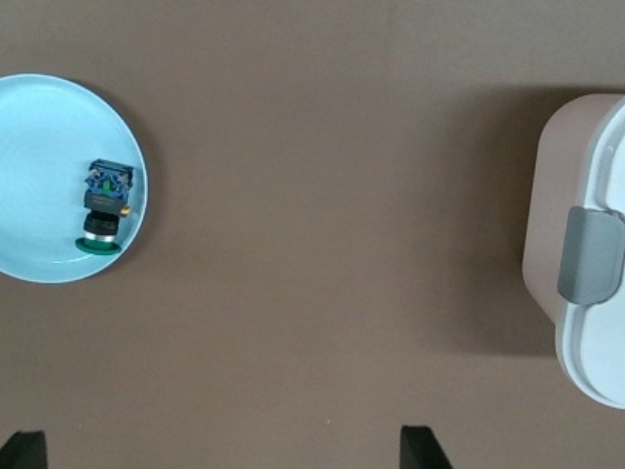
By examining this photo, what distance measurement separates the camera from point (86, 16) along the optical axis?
0.474 m

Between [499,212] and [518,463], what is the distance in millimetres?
271

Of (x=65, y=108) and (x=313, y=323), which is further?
(x=313, y=323)

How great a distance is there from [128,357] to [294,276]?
0.595 feet

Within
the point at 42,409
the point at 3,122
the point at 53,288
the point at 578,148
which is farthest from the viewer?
the point at 42,409

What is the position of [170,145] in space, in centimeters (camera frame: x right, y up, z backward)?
(-12.5, 7.8, -51.2)

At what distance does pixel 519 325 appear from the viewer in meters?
0.588

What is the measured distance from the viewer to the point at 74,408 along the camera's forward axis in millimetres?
583

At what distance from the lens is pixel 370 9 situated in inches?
19.31

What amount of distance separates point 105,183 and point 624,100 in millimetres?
388

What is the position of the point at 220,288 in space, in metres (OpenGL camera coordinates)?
(-0.086, -0.050, -0.555)

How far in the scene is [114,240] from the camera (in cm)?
51.8

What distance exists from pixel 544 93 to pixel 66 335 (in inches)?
19.19

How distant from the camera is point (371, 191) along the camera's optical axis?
0.538 meters

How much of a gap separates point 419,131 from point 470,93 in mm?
53

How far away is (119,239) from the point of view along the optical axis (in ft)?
1.699

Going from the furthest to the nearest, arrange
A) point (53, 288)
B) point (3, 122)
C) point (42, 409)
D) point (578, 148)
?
point (42, 409) → point (53, 288) → point (3, 122) → point (578, 148)

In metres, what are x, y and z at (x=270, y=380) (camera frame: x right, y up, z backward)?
(-0.042, -0.143, -0.587)

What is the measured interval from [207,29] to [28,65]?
15.6 cm

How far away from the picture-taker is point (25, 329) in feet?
1.818

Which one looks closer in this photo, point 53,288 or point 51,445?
point 53,288

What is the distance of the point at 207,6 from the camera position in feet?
1.574

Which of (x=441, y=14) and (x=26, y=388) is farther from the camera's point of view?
(x=26, y=388)
